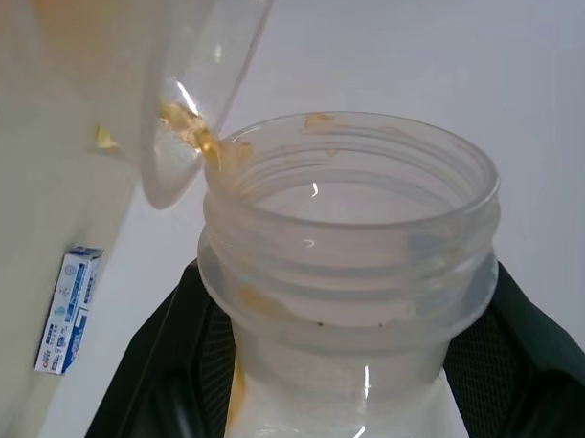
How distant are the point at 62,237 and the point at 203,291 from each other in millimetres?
465

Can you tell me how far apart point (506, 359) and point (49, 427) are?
2.400ft

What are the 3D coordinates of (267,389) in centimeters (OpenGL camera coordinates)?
(-0.5, -3.7, -8.1)

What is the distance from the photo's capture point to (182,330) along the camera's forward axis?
0.064m

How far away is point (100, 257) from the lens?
0.483 metres

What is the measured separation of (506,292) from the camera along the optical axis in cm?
7.1

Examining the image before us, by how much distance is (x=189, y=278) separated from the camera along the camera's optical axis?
0.073m

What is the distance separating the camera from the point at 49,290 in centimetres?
46.5

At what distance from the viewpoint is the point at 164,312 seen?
0.223 ft

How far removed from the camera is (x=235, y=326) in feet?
0.235

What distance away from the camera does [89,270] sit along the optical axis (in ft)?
1.535

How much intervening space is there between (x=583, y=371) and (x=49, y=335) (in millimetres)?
547

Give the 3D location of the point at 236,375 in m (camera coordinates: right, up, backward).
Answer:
(-0.012, -0.035, -0.084)

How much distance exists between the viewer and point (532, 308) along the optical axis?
69 millimetres

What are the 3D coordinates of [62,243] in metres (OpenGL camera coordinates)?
(-0.283, -0.030, -0.460)
